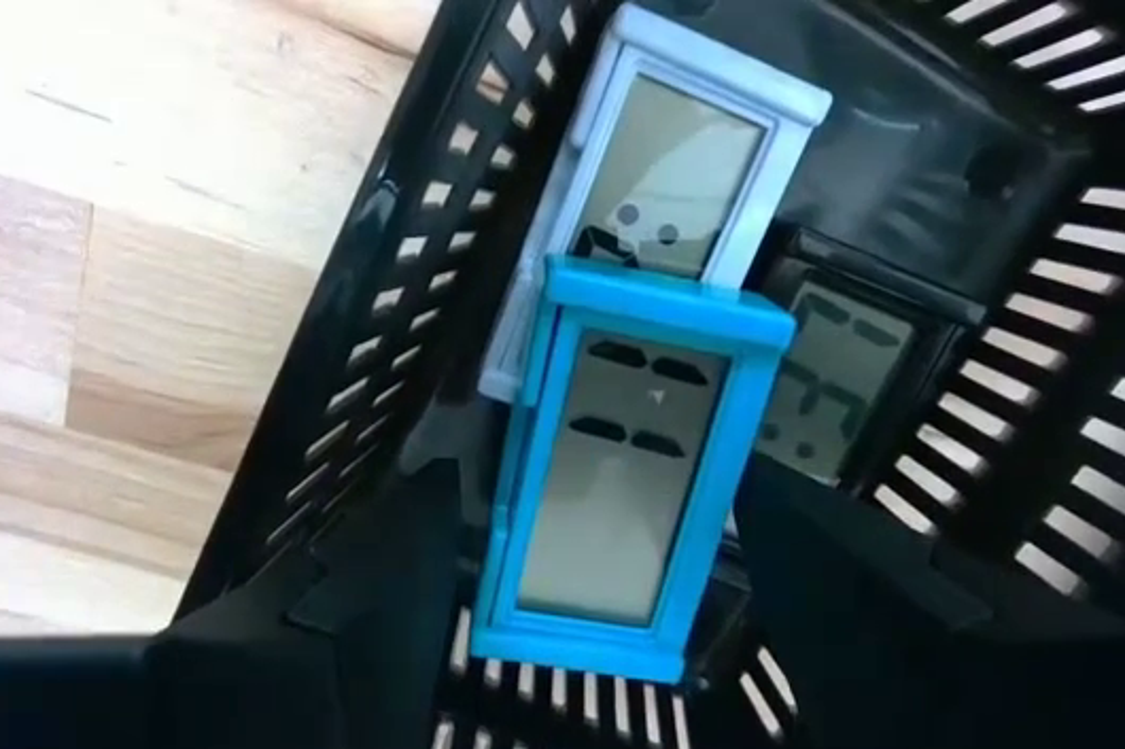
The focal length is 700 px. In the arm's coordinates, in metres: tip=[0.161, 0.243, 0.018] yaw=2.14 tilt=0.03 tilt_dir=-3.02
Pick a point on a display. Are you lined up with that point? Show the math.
Display: at (695, 119)
Going straight down, the gripper lands at: (615, 497)
Error right in the picture ≈ 0.010 m
Error up in the picture ≈ 0.057 m
Picture right, in the arm's axes = (cos(yaw), sin(yaw)) = (cos(2.14), sin(2.14)) = (-0.539, 0.842)
Picture up, in the arm's axes = (-sin(yaw), cos(yaw)) = (-0.842, -0.539)
Move = error right × picture right + error up × picture up = 0.010 × (-0.539, 0.842) + 0.057 × (-0.842, -0.539) = (-0.053, -0.022) m
Goal = tip + move = (0.161, 0.243) + (-0.053, -0.022) = (0.108, 0.221) m
Length of the move = √((-0.053)² + (-0.022)²) = 0.057 m
Lined up (within 0.02 m)? 0.057 ≥ 0.02, so no
